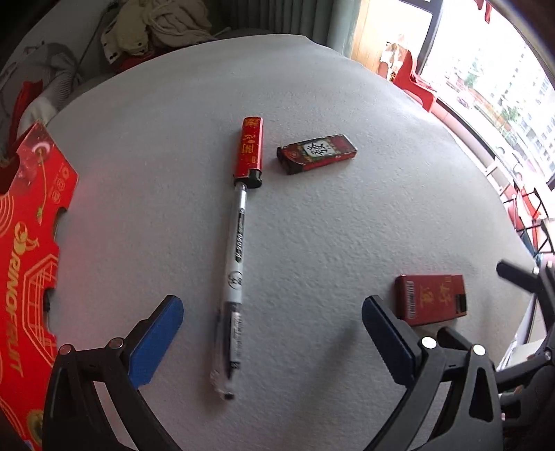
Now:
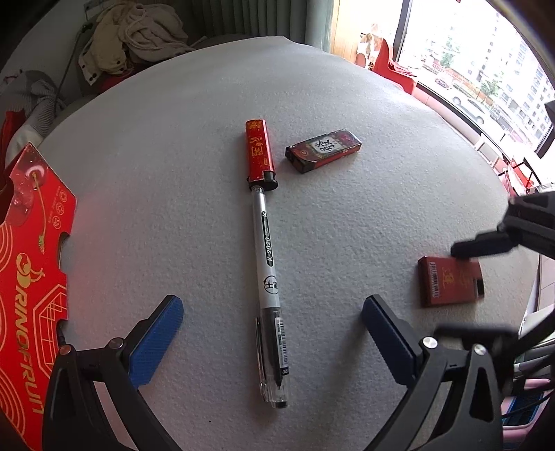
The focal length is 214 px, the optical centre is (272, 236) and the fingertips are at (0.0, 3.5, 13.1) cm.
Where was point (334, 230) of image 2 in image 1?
[310, 235]
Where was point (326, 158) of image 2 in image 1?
[316, 162]
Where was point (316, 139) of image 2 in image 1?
[310, 142]
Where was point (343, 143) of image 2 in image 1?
[338, 149]
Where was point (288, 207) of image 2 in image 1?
[268, 206]
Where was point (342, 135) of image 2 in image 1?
[338, 140]
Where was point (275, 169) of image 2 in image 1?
[262, 167]
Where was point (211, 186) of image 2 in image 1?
[199, 178]
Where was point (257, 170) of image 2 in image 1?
[244, 167]
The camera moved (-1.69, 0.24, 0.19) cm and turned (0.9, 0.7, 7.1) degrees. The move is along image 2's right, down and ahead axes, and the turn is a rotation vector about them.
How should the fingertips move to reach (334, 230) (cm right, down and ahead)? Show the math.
Same point in image 1: (310, 235)
Lens distortion: small
With the camera's turn undone = (310, 235) rotated by (-0.9, -0.7, -7.1) degrees = (307, 234)
Disparity in x = 307 - 334 = -27 px
Pixels from centre = 307 - 272 = 35 px
Depth = (focal length · move right - pixels from centre · move ahead) / disparity = (214 · (-1.69) - 35 · 0.19) / (-27) = (-361.66 - 6.65) / (-27) = -368.31 / (-27) = 13.6 cm
Right of the camera = (x - centre x) · depth / focal length = (334 - 272) · 13.6 / 214 = 3.9 cm
Down from the camera = (y - centre y) · depth / focal length = (230 - 236) · 13.6 / 214 = -0.4 cm
Offset = (right, down, depth) - fingertips = (3.9, -0.4, 13.6) - (0.0, 3.5, 13.1) = (3.9, -3.9, 0.5) cm
Between the fingers? no
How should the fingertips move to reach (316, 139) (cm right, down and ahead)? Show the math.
Same point in image 1: (310, 142)
Lens distortion: too large to triangulate
Depth ≈ 15.3 cm
Right of the camera ≈ 3.5 cm
Down from the camera ≈ -7.7 cm
Offset = (right, down, depth) - fingertips = (3.5, -7.7, 15.3) - (0.0, 3.5, 13.1) = (3.5, -11.2, 2.2) cm
Between the fingers? no
